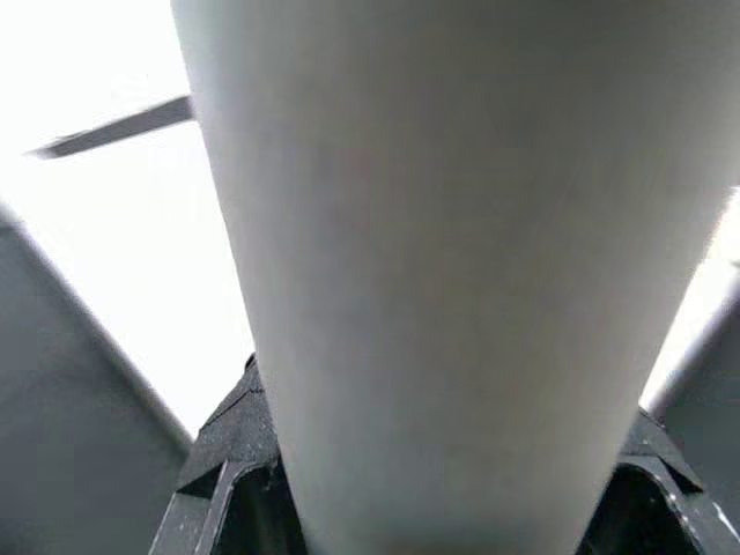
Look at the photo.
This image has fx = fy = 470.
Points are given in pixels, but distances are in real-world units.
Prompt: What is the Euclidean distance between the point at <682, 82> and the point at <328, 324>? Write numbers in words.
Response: four centimetres

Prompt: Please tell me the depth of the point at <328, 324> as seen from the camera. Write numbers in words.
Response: five centimetres

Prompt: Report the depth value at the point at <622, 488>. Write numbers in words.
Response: six centimetres

